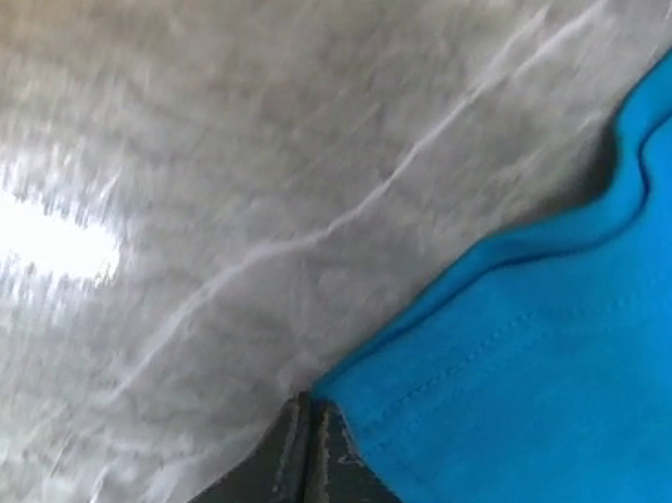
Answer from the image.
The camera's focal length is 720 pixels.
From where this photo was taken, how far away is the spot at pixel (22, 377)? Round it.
It's 14 centimeters away.
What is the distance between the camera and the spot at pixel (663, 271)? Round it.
The depth is 15 centimeters.
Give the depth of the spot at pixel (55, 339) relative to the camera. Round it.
It's about 14 centimeters away.
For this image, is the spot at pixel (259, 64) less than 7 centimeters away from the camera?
No
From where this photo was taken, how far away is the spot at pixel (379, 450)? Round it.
15 centimeters, roughly.
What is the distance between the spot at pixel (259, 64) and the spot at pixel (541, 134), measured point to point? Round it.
Just about 5 centimeters.
